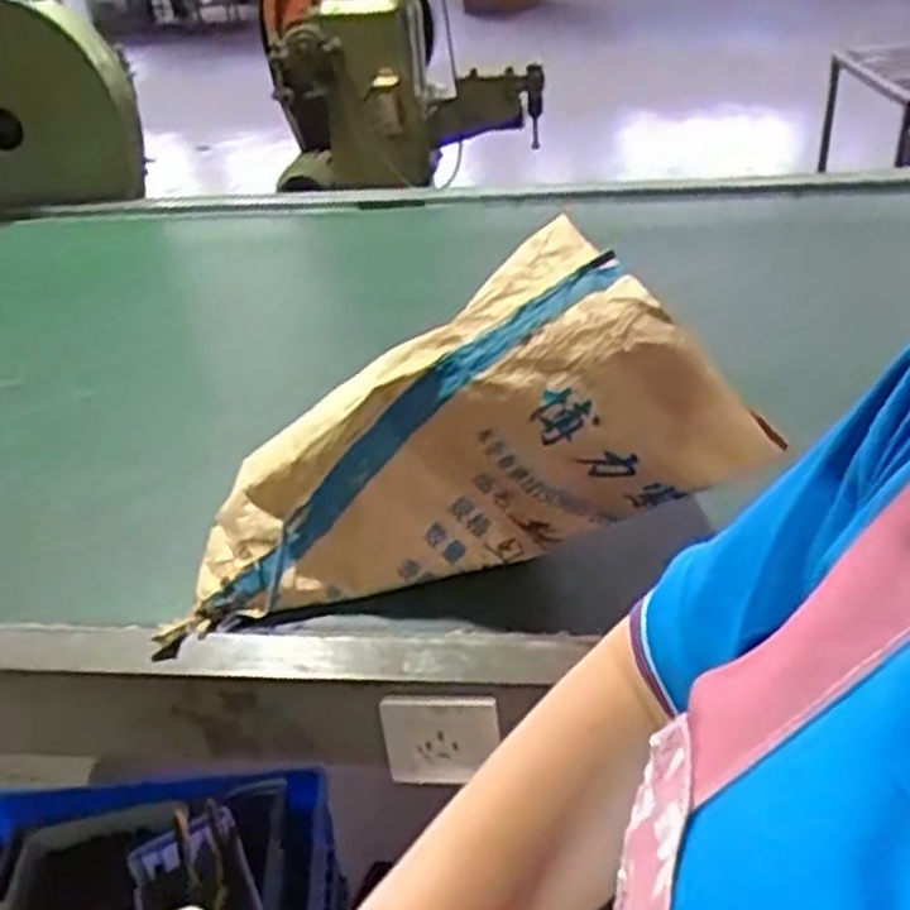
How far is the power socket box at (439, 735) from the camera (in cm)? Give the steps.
Edge pixels: (383, 740), (500, 740)
True span: about 8.9 cm
Span in the image = 500 - 383 = 117 px
Focal length: about 970 px
Distance = focal length * true span / span in the image = 970 * 8.9 / 117 = 73.8 cm
